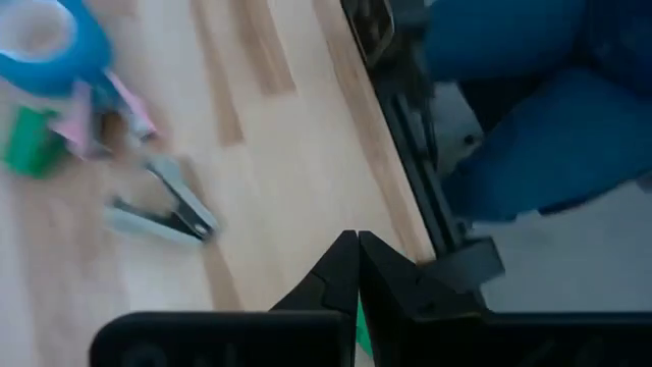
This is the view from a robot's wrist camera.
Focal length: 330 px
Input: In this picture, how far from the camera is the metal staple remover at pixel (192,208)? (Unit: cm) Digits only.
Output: 18.9
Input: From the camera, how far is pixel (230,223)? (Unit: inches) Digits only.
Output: 8.0
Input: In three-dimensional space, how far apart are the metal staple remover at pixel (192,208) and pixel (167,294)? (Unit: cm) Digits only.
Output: 5.2
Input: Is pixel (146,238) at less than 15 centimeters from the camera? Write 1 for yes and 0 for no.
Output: 0
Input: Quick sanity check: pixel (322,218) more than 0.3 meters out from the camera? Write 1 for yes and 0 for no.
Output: 0
